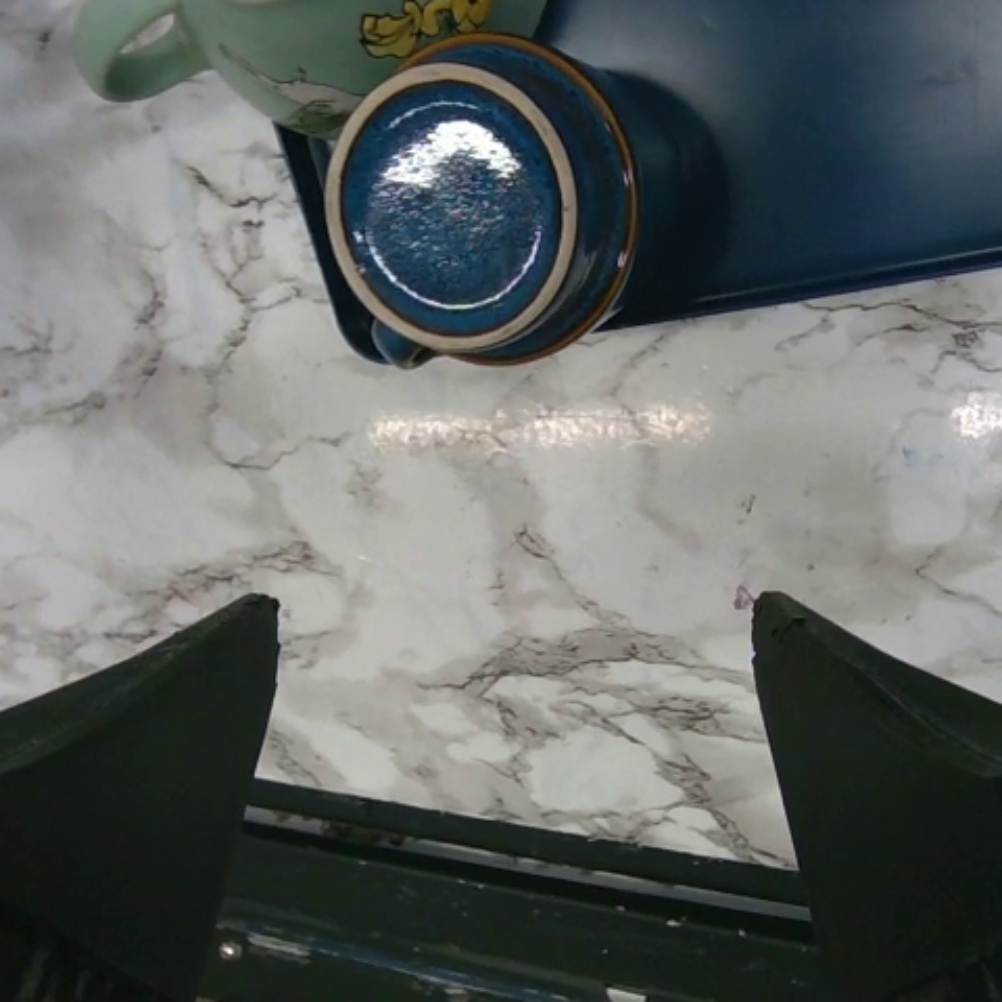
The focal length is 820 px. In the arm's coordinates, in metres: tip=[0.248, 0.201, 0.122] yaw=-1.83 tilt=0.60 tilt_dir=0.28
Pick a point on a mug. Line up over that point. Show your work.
Mug: pixel (510, 186)
Where the gripper would land: (641, 448)
Gap right in the image ≈ -0.007 m
Gap up in the image ≈ 0.073 m
Image right, in the arm's axes = (cos(yaw), sin(yaw)) = (cos(-1.83), sin(-1.83)) = (-0.256, -0.967)
Image up, in the arm's axes = (-sin(yaw), cos(yaw)) = (0.967, -0.256)
Move = gap right × image right + gap up × image up = -0.007 × (-0.256, -0.967) + 0.073 × (0.967, -0.256) = (0.072, -0.012) m
Goal = tip + move = (0.248, 0.201) + (0.072, -0.012) = (0.320, 0.189) m
Length of the move = √(0.072² + (-0.012)²) = 0.073 m
Lined up already (within 0.02 m)? 0.073 ≥ 0.02, so no
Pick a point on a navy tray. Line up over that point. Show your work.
Navy tray: pixel (900, 136)
Where the gripper would land: (641, 448)
Gap right in the image ≈ 0.061 m
Gap up in the image ≈ 0.083 m
Image right, in the arm's axes = (cos(yaw), sin(yaw)) = (cos(-1.83), sin(-1.83)) = (-0.256, -0.967)
Image up, in the arm's axes = (-sin(yaw), cos(yaw)) = (0.967, -0.256)
Move = gap right × image right + gap up × image up = 0.061 × (-0.256, -0.967) + 0.083 × (0.967, -0.256) = (0.065, -0.080) m
Goal = tip + move = (0.248, 0.201) + (0.065, -0.080) = (0.313, 0.121) m
Length of the move = √(0.065² + (-0.080)²) = 0.103 m
Lined up already (within 0.02 m)? 0.103 ≥ 0.02, so no
